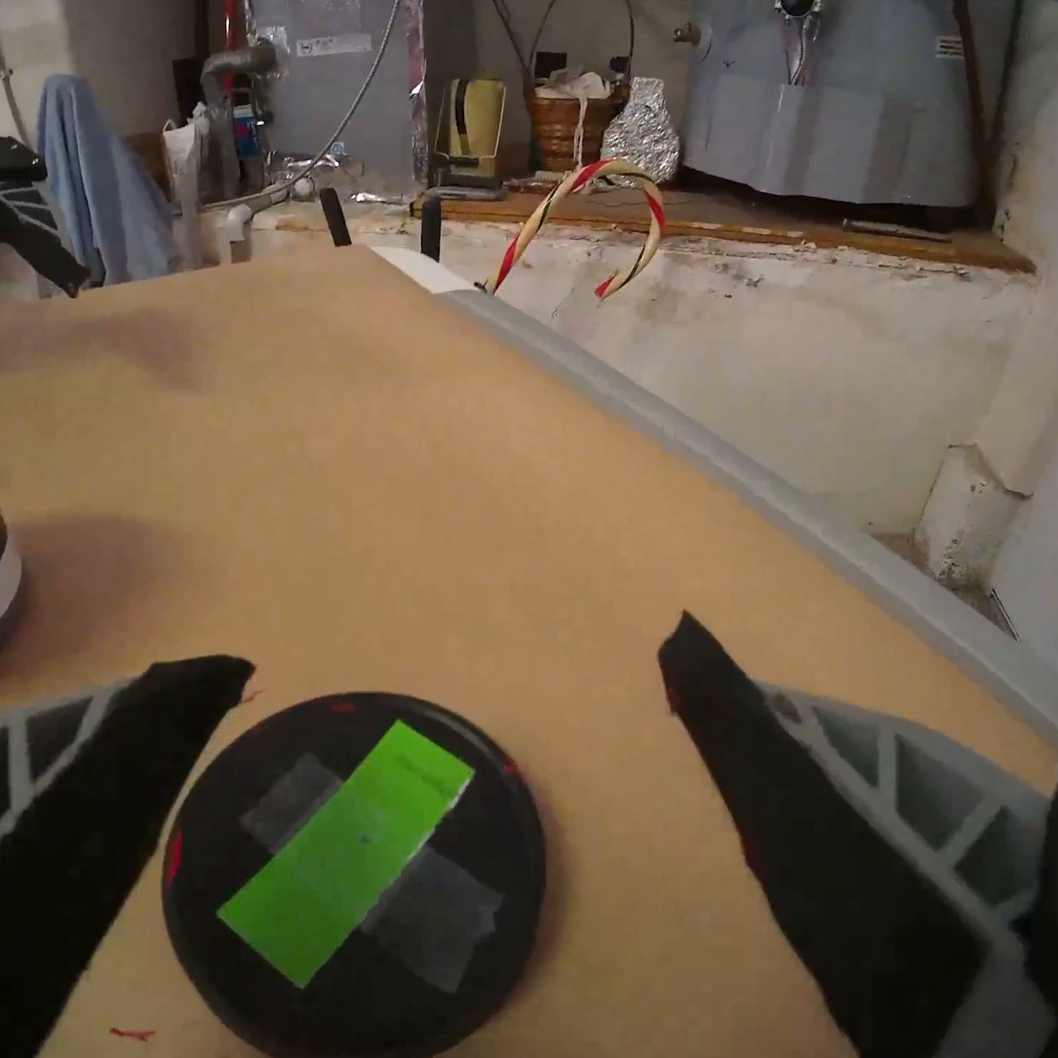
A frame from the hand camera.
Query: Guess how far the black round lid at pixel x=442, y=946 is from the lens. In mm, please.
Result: 112 mm.
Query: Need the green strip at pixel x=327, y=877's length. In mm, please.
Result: It's about 51 mm long.
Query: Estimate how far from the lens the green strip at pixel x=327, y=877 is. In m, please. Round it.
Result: That's 0.12 m.
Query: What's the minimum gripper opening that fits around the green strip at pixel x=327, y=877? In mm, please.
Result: roughly 20 mm
